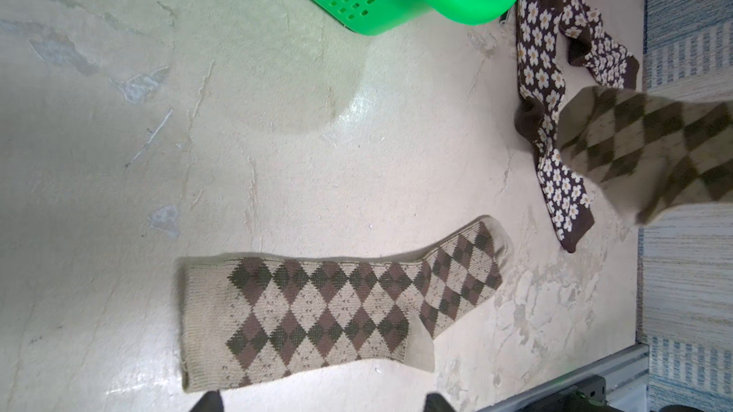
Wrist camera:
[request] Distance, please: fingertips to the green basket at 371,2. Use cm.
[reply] 21.4 cm
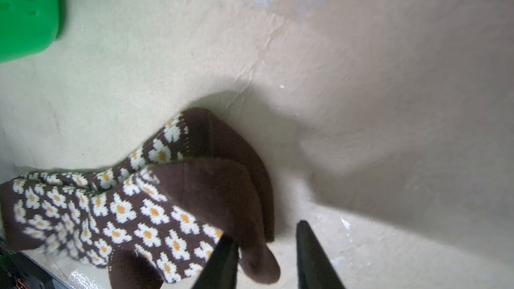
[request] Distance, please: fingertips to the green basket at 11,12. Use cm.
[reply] 15.6 cm
